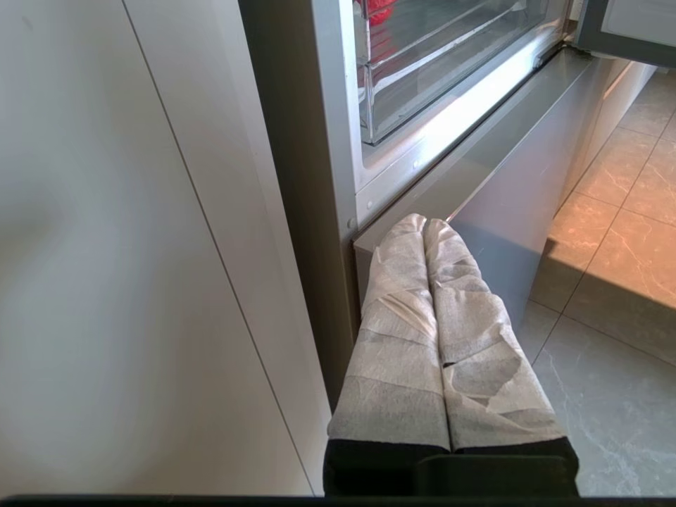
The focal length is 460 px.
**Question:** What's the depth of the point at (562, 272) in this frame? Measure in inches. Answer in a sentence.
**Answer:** From the lens, the point at (562, 272) is about 51.2 inches away.

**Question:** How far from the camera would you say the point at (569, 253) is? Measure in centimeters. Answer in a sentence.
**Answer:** The distance from the camera to the point at (569, 253) is 134.0 centimeters.

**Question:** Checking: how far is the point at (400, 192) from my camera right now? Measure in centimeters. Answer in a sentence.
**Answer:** Measured from the camera, the point at (400, 192) is 46.1 centimeters away.

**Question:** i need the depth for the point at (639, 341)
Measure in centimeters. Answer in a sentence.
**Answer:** From the viewpoint of this photo, the point at (639, 341) is 113.1 centimeters away.

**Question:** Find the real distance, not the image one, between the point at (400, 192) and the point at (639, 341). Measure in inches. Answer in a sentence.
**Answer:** Going straight from the point at (400, 192) to the point at (639, 341) covers 40.9 inches.

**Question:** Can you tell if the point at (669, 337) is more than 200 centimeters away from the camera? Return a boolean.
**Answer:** false

